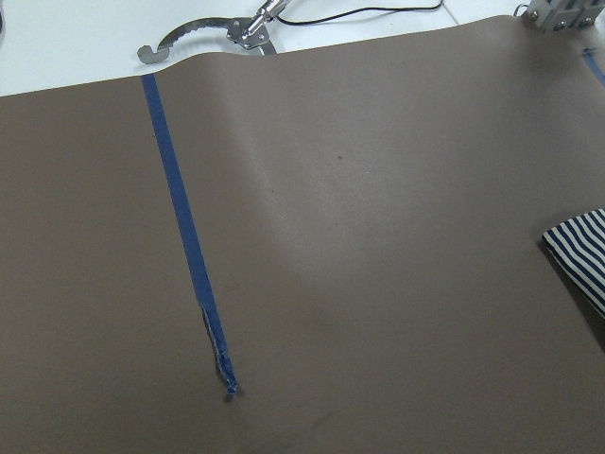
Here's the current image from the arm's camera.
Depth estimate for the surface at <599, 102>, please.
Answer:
About 390 mm
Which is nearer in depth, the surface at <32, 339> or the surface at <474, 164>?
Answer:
The surface at <32, 339>
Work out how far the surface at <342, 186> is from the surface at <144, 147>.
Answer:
About 145 mm
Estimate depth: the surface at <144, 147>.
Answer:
About 315 mm
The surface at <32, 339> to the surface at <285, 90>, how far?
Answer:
About 247 mm
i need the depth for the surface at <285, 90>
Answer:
About 355 mm
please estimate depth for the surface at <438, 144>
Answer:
About 346 mm
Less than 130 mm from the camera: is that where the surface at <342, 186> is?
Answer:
No
